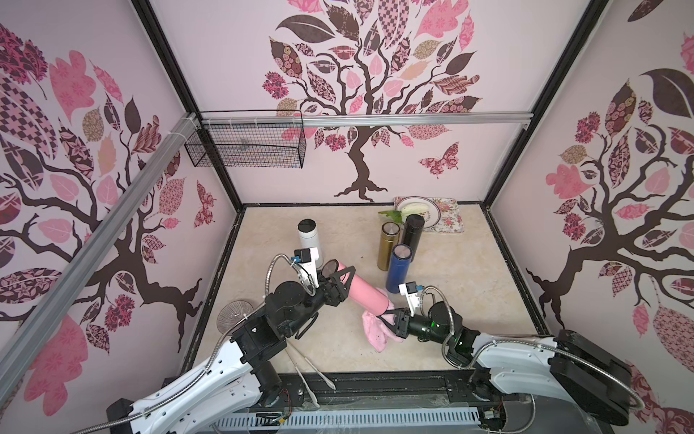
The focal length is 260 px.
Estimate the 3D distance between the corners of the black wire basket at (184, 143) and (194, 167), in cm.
8.0
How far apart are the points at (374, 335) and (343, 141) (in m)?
0.725
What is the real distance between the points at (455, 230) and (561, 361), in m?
0.723
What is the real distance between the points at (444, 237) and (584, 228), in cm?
45.6
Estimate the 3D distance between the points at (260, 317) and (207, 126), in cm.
73.9
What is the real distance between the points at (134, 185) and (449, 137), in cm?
103.6
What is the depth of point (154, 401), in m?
0.425
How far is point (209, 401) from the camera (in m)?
0.546
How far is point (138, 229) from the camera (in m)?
0.690
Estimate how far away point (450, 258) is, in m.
1.060
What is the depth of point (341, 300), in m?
0.598
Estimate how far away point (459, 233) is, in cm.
112.0
